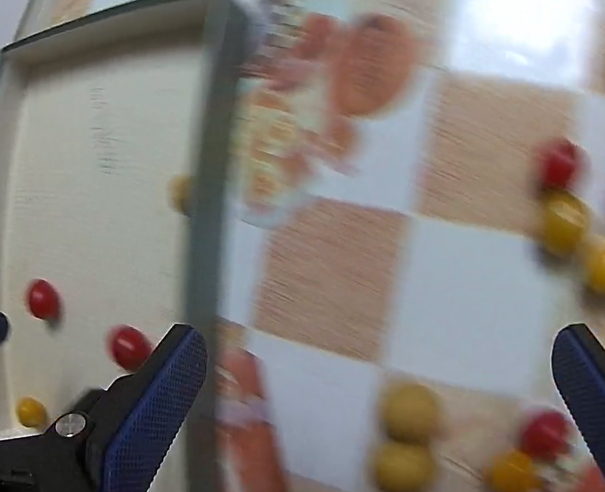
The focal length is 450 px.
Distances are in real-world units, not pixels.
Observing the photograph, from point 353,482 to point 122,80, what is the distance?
0.252 metres

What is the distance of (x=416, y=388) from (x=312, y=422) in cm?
5.8

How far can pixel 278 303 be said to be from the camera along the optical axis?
205 mm

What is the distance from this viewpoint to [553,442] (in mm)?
139

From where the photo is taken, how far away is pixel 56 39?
24.8 centimetres

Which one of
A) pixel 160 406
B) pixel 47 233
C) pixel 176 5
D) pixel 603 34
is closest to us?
pixel 160 406

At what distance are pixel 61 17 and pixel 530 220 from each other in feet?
1.160

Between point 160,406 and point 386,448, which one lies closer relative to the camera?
point 160,406

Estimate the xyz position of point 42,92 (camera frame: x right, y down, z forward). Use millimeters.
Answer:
(-198, -106, 279)

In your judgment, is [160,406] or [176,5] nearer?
[160,406]

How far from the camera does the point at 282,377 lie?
204 mm

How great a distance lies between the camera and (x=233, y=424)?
0.700ft

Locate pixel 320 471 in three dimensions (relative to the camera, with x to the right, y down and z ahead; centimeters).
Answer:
(0.5, 10.8, 19.6)

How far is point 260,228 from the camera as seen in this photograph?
0.690 ft

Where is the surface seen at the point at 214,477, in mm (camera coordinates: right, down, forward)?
(-48, 117, 205)

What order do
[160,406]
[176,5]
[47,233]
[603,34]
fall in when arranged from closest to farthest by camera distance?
1. [160,406]
2. [603,34]
3. [176,5]
4. [47,233]

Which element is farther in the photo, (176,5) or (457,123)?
(176,5)

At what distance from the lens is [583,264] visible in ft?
0.505

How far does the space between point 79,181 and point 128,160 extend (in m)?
0.044

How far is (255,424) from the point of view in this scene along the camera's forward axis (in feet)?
0.685

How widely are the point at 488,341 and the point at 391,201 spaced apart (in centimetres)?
7.2

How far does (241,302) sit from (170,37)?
15.4 centimetres

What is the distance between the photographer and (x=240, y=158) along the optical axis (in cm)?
21.6
